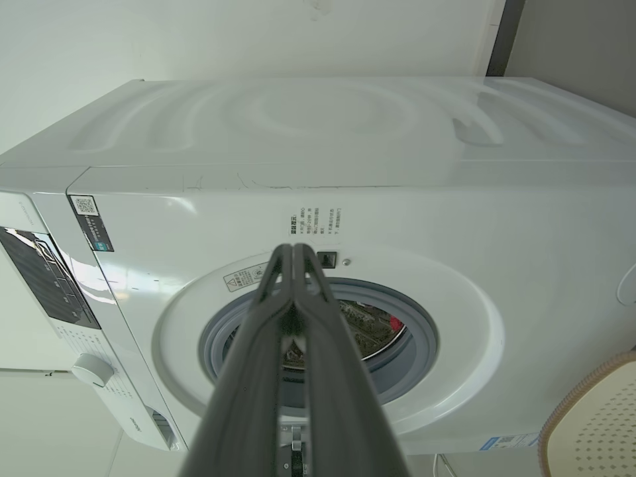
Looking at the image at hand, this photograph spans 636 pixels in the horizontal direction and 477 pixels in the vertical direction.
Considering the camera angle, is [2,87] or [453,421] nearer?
[453,421]

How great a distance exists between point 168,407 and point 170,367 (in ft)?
0.338

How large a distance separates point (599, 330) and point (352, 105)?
0.457 metres

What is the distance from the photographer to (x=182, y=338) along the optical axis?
1.399 ft

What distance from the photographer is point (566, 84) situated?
2.063 ft

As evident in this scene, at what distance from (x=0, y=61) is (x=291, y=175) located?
2.897 ft

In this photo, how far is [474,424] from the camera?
23.48 inches

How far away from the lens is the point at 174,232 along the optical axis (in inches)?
11.90

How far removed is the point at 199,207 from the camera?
0.288 metres

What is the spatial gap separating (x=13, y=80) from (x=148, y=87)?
1.389 feet

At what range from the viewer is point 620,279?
39.0 cm

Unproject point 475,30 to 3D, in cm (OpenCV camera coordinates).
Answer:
(35.1, -46.6, 74.7)

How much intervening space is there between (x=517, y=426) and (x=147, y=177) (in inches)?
28.70

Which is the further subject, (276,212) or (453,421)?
(453,421)

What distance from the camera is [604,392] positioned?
427 mm

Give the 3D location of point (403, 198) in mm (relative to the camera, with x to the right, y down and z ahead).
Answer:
(75, -36, 300)

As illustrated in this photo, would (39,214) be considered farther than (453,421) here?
No

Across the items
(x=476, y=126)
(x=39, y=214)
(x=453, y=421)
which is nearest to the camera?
(x=39, y=214)

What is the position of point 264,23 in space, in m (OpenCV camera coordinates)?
(-0.119, -0.475, 0.704)

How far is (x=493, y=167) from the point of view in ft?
1.090

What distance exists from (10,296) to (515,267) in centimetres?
152.2

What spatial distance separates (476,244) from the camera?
1.110 feet

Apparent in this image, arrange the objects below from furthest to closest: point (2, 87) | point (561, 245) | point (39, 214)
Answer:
point (2, 87) → point (561, 245) → point (39, 214)
